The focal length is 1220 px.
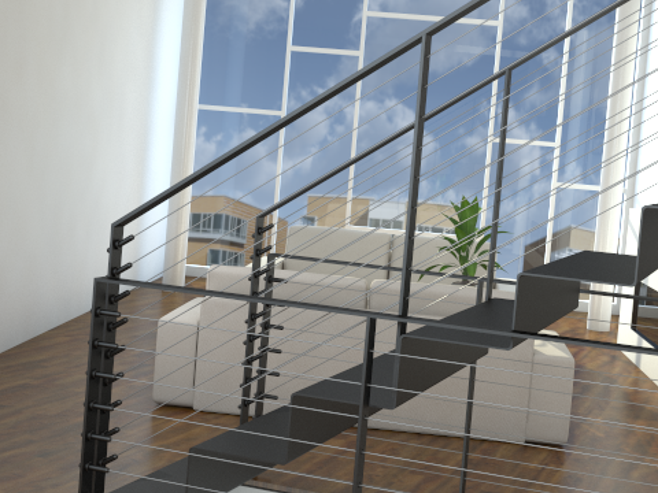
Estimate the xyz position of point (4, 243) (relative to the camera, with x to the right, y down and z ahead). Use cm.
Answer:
(-146, -2, 548)

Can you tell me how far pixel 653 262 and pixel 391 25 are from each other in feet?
21.0

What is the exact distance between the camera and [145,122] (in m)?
8.03

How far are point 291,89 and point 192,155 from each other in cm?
126

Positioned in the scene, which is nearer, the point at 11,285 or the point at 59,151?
the point at 11,285

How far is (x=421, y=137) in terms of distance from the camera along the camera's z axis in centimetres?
269

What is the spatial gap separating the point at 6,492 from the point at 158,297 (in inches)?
172

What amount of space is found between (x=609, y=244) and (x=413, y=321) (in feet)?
18.4

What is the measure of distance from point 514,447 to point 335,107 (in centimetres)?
489

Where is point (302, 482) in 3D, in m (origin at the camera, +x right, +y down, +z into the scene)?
(-0.08, 0.74, 3.86)

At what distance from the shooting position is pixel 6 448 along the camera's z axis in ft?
13.0

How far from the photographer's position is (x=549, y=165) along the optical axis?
9.00 meters

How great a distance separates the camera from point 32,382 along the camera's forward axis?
499 centimetres

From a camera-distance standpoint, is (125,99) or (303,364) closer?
(303,364)

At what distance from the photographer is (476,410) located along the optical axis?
4628 millimetres

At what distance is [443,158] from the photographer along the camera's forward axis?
9045mm

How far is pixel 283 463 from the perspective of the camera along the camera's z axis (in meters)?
2.80

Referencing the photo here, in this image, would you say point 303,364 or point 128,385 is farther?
point 128,385

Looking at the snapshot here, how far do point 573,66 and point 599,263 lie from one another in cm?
618

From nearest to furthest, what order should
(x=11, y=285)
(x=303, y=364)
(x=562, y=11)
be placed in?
(x=303, y=364), (x=11, y=285), (x=562, y=11)

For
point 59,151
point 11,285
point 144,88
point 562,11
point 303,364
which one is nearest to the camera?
point 303,364

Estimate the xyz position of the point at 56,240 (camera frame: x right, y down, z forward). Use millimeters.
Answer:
(-1404, -33, 6275)

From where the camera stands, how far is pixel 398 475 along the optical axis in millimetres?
4037
